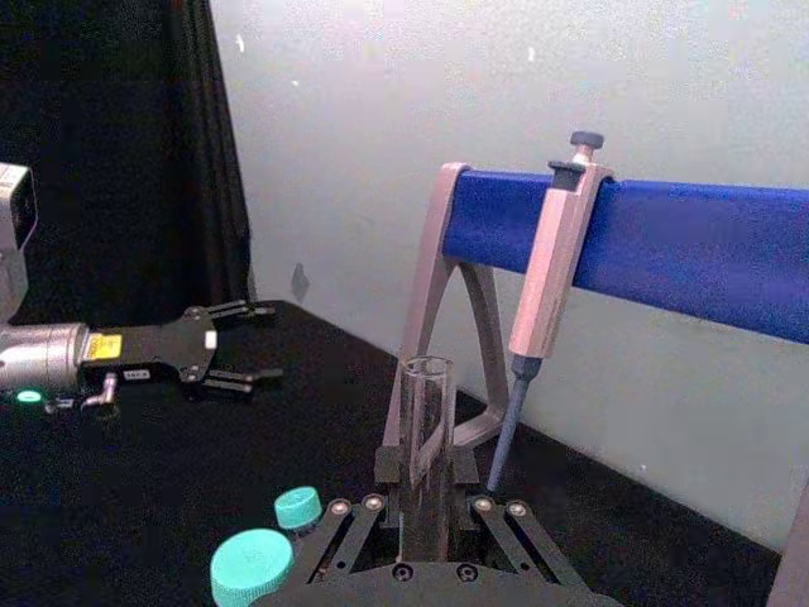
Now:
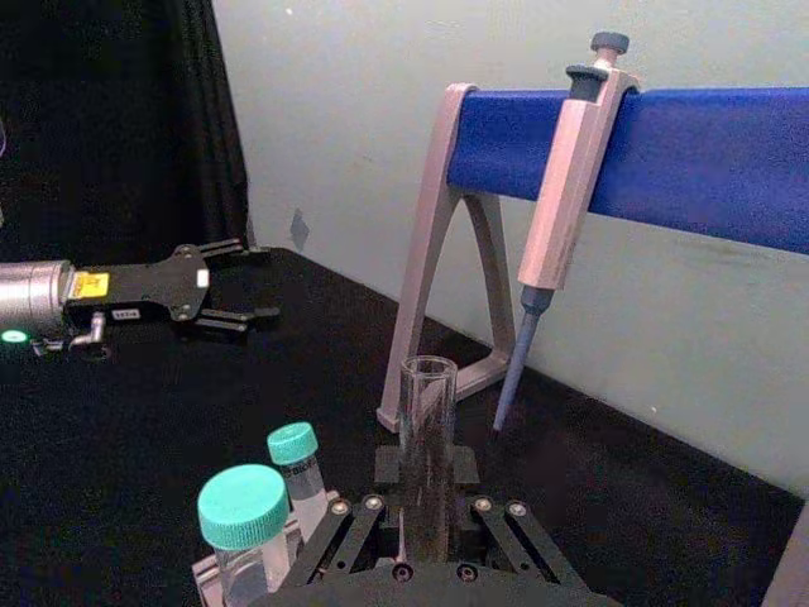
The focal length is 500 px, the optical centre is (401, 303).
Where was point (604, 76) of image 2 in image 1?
[582, 170]
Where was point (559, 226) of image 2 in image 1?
[546, 301]
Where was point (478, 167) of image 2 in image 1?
[472, 240]
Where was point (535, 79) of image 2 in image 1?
[524, 155]
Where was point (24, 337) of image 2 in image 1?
[39, 396]
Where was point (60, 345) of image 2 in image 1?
[70, 404]
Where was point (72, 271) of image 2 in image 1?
[87, 333]
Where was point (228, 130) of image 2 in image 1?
[233, 189]
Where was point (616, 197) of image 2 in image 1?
[597, 275]
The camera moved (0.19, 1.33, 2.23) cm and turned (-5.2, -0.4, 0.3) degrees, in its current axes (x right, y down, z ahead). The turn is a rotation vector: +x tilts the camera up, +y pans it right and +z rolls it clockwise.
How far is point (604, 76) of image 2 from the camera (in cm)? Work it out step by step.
In image 1: (582, 170)
Lens distortion: small
Corrected for the turn = (582, 170) rotated by (5.2, 0.4, -0.3) degrees = (590, 119)
Shift in y = 119 - 76 = 43 px
Pixels from centre = 119 - 303 = -184 px
Depth = (focal length × move down - pixels from centre × move ahead) / shift = (500 × 1.33 - (-184) × 2.23) / 43 = (665 - (-410.32)) / 43 = 1075.32 / 43 = 25.0 cm
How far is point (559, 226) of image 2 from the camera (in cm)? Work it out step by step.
In image 1: (546, 301)
Lens distortion: small
Corrected for the turn = (546, 301) rotated by (5.2, 0.4, -0.3) degrees = (550, 255)
Shift in y = 255 - 226 = 29 px
Pixels from centre = 255 - 303 = -48 px
Depth = (focal length × move down - pixels from centre × move ahead) / shift = (500 × 1.33 - (-48) × 2.23) / 29 = (665 - (-107.04)) / 29 = 772.04 / 29 = 26.6 cm
